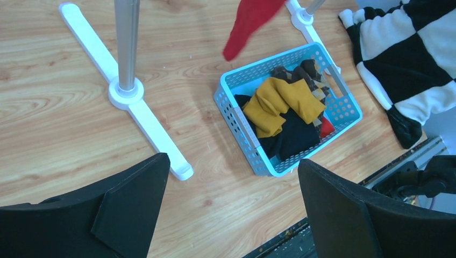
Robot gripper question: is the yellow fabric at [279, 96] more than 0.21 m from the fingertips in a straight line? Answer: Yes.
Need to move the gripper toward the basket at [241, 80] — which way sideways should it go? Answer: Right.
